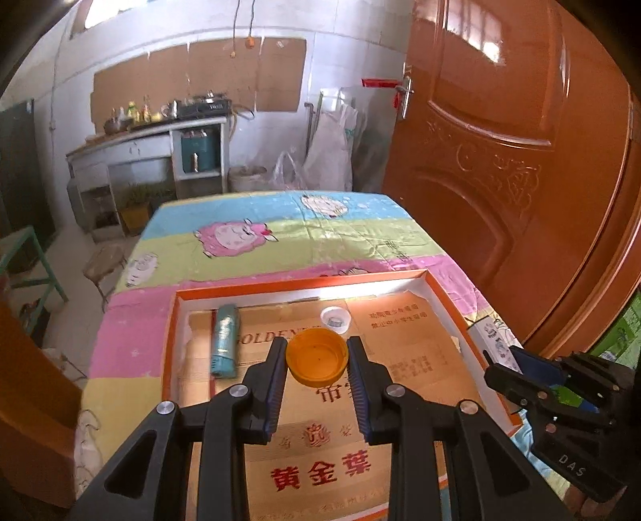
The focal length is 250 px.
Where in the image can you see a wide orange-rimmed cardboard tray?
[449,297]

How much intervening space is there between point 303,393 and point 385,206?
0.452m

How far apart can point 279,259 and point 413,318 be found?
0.625 ft

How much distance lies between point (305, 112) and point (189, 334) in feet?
6.367

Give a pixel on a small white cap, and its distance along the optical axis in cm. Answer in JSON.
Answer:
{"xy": [335, 319], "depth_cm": 24.8}

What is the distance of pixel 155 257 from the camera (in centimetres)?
30.7

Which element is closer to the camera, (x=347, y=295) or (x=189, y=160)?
(x=347, y=295)

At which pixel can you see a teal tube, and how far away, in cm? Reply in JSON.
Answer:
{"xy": [225, 341], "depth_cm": 20.7}

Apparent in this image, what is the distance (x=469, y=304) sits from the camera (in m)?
0.306

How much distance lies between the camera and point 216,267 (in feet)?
1.003

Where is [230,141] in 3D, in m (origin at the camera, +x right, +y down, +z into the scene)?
(-0.659, -1.043, 1.551)

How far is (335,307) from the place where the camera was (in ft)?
0.848

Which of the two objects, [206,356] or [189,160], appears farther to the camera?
[189,160]

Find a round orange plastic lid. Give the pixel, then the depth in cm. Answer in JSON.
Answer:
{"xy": [317, 359], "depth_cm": 11.3}

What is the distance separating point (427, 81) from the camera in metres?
0.578

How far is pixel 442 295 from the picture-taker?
10.65 inches

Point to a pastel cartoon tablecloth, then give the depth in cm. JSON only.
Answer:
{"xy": [281, 229], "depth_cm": 39.0}

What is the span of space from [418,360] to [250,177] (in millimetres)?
1609

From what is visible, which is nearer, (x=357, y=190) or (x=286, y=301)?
(x=286, y=301)

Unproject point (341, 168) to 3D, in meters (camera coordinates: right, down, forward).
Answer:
(0.127, -0.621, 1.267)

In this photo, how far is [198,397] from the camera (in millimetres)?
171

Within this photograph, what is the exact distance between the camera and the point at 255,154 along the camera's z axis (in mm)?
1703
